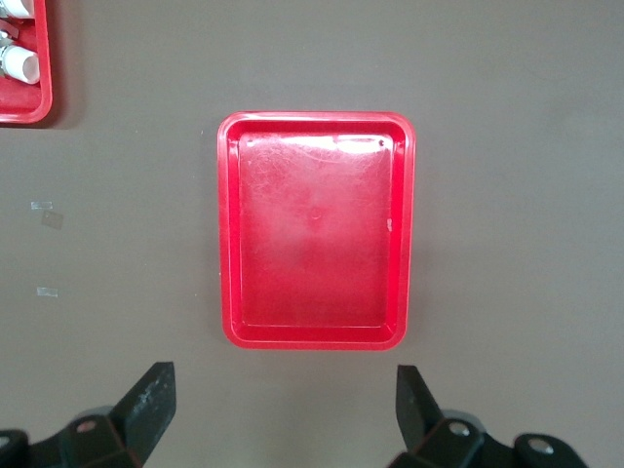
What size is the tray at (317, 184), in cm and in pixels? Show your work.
True span ≈ 33.0 cm
Edge pixels: (316, 112), (316, 348)
Span in the image = 348 - 112 = 236 px
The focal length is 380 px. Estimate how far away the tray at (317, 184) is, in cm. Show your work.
Distance from the camera = focal length * true span / span in the image = 380 * 33.0 / 236 = 53.1 cm
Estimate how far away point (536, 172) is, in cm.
53.3
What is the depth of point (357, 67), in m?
0.517
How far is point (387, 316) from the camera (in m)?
0.564
